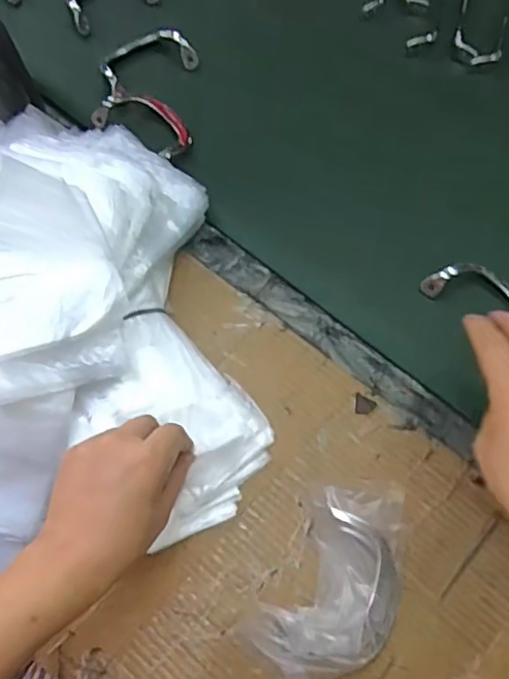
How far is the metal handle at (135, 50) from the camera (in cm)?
62.9
